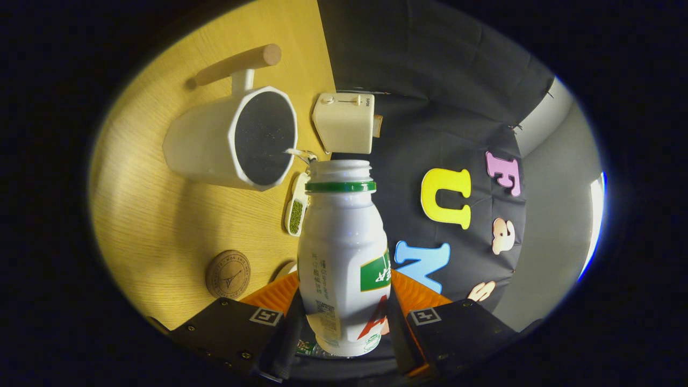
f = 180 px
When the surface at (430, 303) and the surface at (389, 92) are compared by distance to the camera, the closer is the surface at (430, 303).
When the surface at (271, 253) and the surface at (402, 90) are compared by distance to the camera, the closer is the surface at (271, 253).
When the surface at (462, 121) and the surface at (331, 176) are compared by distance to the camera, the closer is the surface at (331, 176).
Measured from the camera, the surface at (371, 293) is 3.4 inches away.
